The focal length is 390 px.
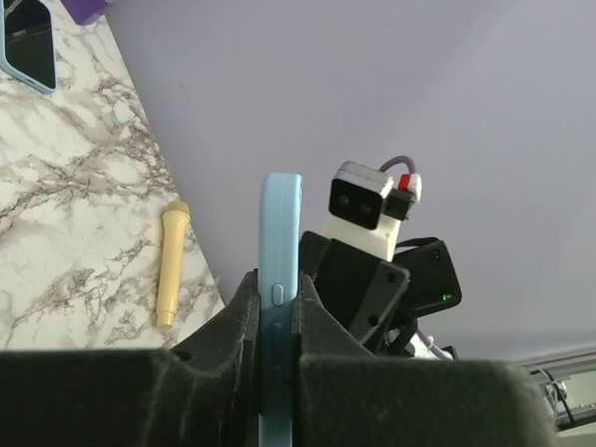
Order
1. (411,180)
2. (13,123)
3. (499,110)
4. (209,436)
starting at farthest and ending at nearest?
(499,110)
(13,123)
(411,180)
(209,436)

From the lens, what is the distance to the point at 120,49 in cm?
76.7

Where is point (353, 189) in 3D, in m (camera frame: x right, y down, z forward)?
(0.041, -0.025, 0.287)

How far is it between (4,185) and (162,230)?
0.287m

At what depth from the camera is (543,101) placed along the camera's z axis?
68.4cm

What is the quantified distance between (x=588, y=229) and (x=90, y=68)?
93.6 cm

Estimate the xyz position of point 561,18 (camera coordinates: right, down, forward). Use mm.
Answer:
(435, -337, 647)

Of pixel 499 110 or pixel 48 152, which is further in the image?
pixel 499 110

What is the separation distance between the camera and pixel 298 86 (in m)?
0.752

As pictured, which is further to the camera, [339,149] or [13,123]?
[339,149]

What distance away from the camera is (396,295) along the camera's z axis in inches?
10.45

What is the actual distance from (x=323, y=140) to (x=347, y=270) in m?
0.522

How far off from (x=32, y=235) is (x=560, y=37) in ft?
2.762

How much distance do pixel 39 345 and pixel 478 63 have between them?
0.777m

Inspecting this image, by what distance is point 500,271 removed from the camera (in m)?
0.778

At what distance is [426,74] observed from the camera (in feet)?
2.319

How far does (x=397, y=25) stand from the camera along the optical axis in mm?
694

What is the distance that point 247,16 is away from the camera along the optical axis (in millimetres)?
734

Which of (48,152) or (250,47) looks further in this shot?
(250,47)

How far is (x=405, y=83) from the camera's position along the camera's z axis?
0.717m

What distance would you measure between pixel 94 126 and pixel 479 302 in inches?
31.08

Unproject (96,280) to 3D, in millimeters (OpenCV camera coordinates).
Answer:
(-276, 78, 529)

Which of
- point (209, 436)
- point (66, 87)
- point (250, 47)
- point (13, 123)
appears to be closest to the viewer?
point (209, 436)
